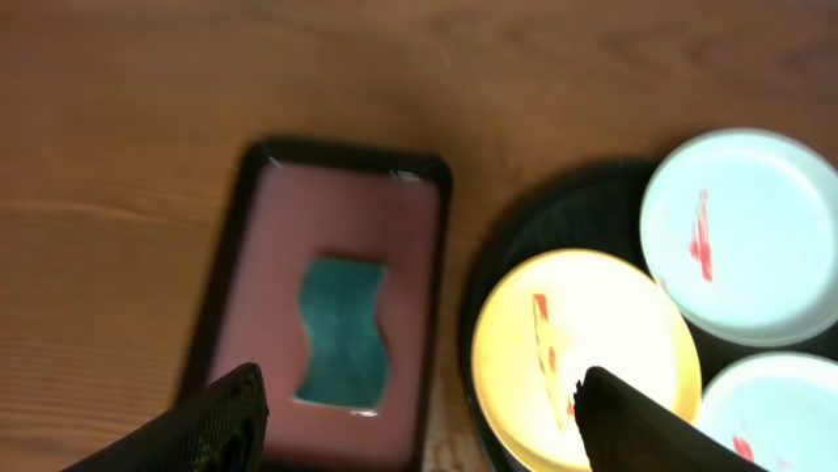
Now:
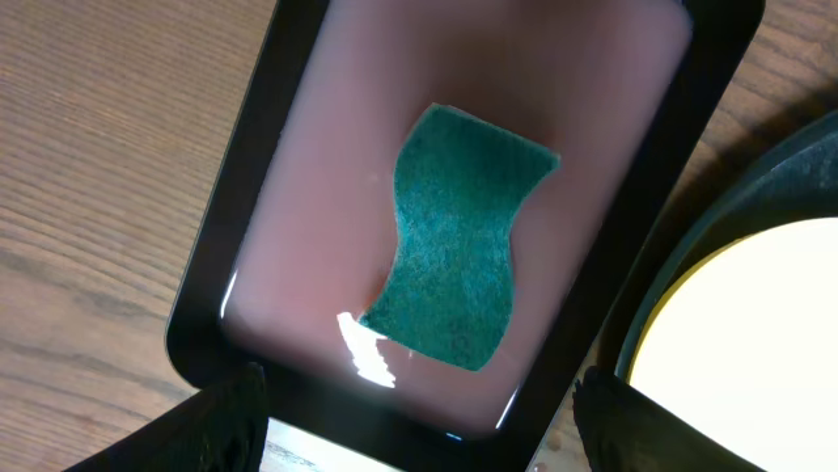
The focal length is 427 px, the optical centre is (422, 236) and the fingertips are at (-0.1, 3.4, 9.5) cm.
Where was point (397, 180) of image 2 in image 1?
[300, 305]
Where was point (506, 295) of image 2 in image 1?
[379, 353]
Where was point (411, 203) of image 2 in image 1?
[310, 314]
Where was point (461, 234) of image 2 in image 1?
[343, 324]
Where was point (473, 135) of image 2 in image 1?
[336, 268]
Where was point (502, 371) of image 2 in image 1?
[399, 405]
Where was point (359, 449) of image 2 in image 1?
out of view
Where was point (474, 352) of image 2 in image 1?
[368, 394]
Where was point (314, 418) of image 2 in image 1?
out of view
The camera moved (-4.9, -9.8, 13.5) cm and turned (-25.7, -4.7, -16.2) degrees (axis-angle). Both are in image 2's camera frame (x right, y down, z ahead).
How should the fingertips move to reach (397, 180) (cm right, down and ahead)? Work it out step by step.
In image 1: (300, 305)
Lens distortion: small
Without the rotation = (300, 305) rotated by (25.7, 4.7, 16.2) degrees = (346, 79)
Shift in y = 79 - 180 = -101 px
Pixels from centre = 79 - 236 = -157 px
Depth = (focal length · move down - pixels from centre · move ahead) / shift = (427 · (-9.8) - (-157) · 13.5) / (-101) = (-4184.6 - (-2119.5)) / (-101) = -2065.1 / (-101) = 20.4 cm
Right of the camera = (x - centre x) · depth / focal length = (397 - 422) · 20.4 / 427 = -1.2 cm
Down from the camera = (y - centre y) · depth / focal length = (180 - 236) · 20.4 / 427 = -2.7 cm
From the fingertips = (right, down, depth) - fingertips = (-1.2, -2.7, 20.4) - (-0.1, 3.4, 9.5) = (-1.1, -6.1, 10.9) cm
If I closed now, would that point be between the fingertips? no
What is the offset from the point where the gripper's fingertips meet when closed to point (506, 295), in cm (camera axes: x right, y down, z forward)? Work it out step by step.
In image 1: (379, 353)
Lens distortion: small
Without the rotation = (379, 353) rotated by (25.7, 4.7, 16.2) degrees = (411, 149)
Shift in y = 149 - 295 = -146 px
Pixels from centre = 149 - 236 = -87 px
Depth = (focal length · move down - pixels from centre · move ahead) / shift = (427 · (-9.8) - (-87) · 13.5) / (-146) = (-4184.6 - (-1174.5)) / (-146) = -3010.1 / (-146) = 20.6 cm
Right of the camera = (x - centre x) · depth / focal length = (506 - 422) · 20.6 / 427 = 4.1 cm
Down from the camera = (y - centre y) · depth / focal length = (295 - 236) · 20.6 / 427 = 2.8 cm
From the fingertips = (right, down, depth) - fingertips = (4.1, 2.8, 20.6) - (-0.1, 3.4, 9.5) = (4.2, -0.6, 11.1) cm
If I closed now, would that point be between the fingertips? no
